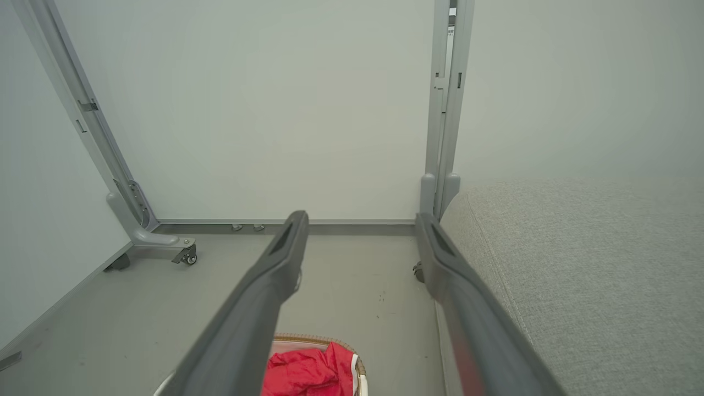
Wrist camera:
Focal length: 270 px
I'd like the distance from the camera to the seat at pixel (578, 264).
~28.6 centimetres
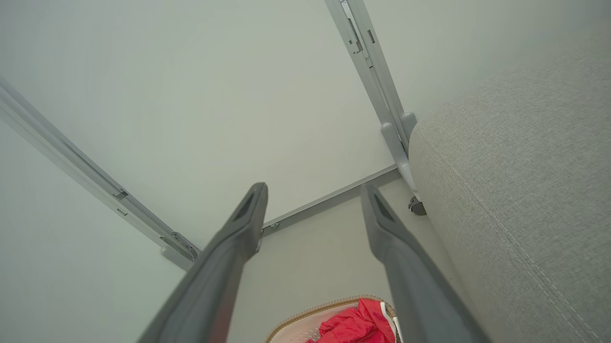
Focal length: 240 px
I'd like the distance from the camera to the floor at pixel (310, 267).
~76.6 centimetres
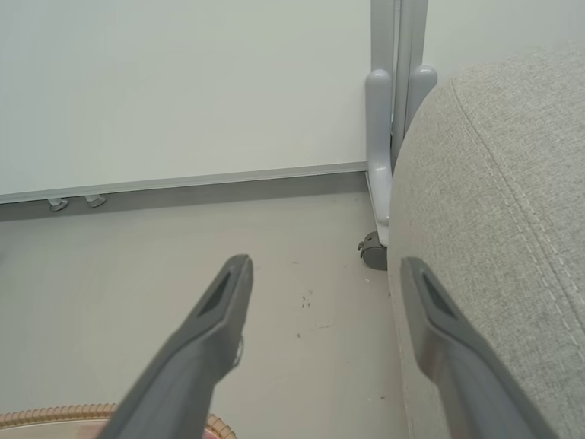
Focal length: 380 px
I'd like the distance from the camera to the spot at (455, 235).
~21.1 centimetres
